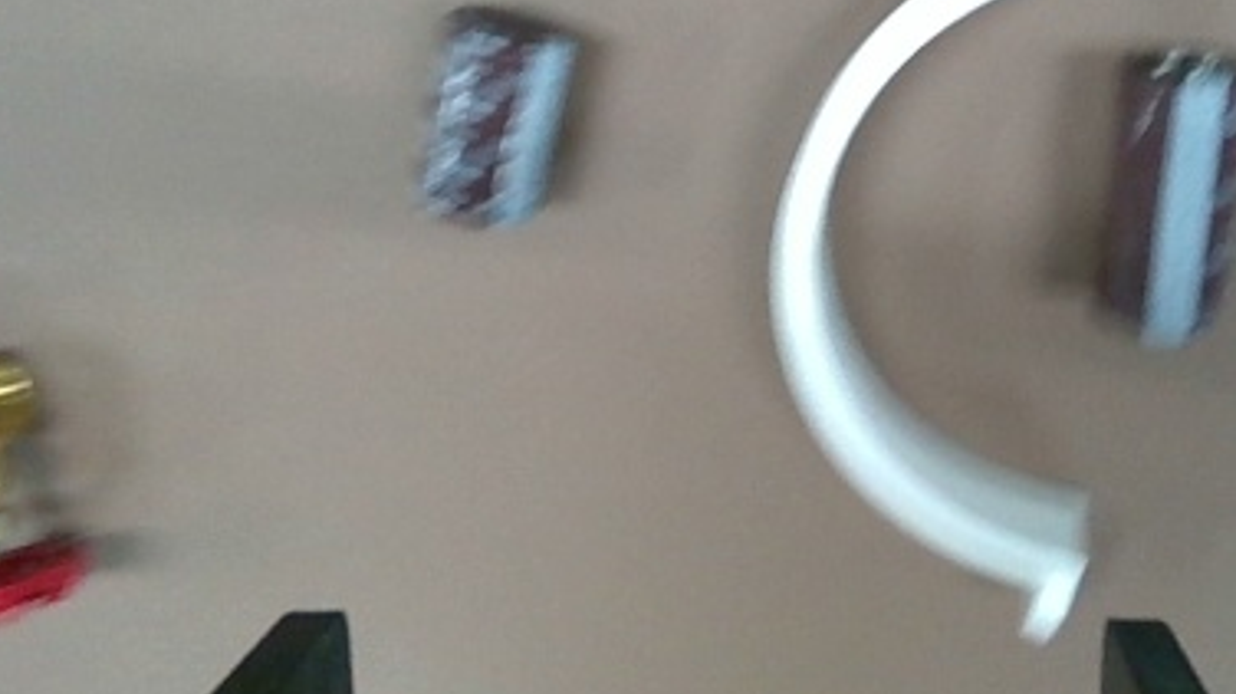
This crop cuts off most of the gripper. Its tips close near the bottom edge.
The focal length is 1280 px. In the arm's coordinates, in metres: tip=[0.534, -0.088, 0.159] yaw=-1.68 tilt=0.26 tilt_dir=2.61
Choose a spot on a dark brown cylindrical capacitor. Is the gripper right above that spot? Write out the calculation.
Dark brown cylindrical capacitor: at (1185, 100)
Spot straight below the gripper: (833, 246)
Error right in the image ≈ 0.076 m
Error up in the image ≈ 0.046 m
Image right, in the arm's axes = (cos(yaw), sin(yaw)) = (cos(-1.68), sin(-1.68)) = (-0.109, -0.994)
Image up, in the arm's axes = (-sin(yaw), cos(yaw)) = (0.994, -0.109)
Move = error right × image right + error up × image up = 0.076 × (-0.109, -0.994) + 0.046 × (0.994, -0.109) = (0.037, -0.081) m
Goal = tip + move = (0.534, -0.088) + (0.037, -0.081) = (0.571, -0.169) m
Distance to move = √(0.037² + (-0.081)²) = 0.089 m
Lined up (within 0.02 m)? 0.089 ≥ 0.02, so no
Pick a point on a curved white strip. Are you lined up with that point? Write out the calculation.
Curved white strip: at (987, 518)
Spot straight below the gripper: (833, 246)
Error right in the image ≈ 0.039 m
Error up in the image ≈ -0.068 m
Image right, in the arm's axes = (cos(yaw), sin(yaw)) = (cos(-1.68), sin(-1.68)) = (-0.109, -0.994)
Image up, in the arm's axes = (-sin(yaw), cos(yaw)) = (0.994, -0.109)
Move = error right × image right + error up × image up = 0.039 × (-0.109, -0.994) + (-0.068) × (0.994, -0.109) = (-0.072, -0.031) m
Goal = tip + move = (0.534, -0.088) + (-0.072, -0.031) = (0.462, -0.119) m
Distance to move = √((-0.072)² + (-0.031)²) = 0.078 m
Lined up (within 0.02 m)? 0.078 ≥ 0.02, so no
